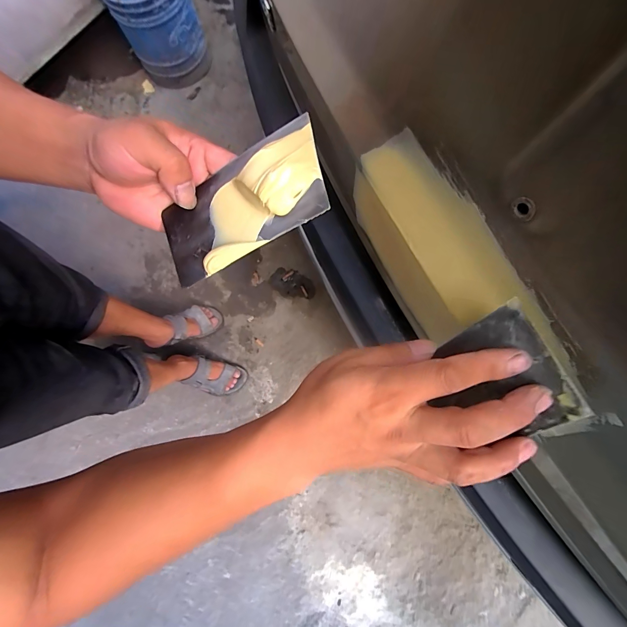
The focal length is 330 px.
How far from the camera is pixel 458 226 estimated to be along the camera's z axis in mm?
219

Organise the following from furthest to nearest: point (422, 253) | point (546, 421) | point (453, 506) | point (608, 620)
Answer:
1. point (453, 506)
2. point (608, 620)
3. point (422, 253)
4. point (546, 421)

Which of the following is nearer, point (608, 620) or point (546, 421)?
point (546, 421)

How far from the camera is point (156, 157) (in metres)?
0.222

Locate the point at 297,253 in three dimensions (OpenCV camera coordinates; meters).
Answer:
(-0.055, -0.208, 1.130)

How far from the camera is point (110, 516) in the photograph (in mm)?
223

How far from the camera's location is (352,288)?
0.430 meters

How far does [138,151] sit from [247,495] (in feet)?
0.809

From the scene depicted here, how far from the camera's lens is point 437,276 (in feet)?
0.804

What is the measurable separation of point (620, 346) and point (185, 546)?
30.2 centimetres

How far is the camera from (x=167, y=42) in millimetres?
1084

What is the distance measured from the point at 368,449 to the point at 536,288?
0.457 ft

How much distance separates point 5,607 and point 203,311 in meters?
0.905

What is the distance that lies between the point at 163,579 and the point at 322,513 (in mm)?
466

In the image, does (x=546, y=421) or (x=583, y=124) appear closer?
(x=583, y=124)

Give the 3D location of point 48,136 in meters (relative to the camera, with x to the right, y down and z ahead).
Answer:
(-0.203, -0.135, 0.251)

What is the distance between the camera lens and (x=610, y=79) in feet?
0.421

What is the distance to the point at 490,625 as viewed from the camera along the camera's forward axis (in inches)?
37.16

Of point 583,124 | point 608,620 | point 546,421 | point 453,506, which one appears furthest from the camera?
point 453,506

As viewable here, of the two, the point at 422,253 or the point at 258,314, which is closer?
the point at 422,253

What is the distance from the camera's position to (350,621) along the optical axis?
0.953m

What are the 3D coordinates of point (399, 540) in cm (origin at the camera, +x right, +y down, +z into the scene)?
(25.6, 68.1, 98.0)

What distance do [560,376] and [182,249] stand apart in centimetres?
26.5
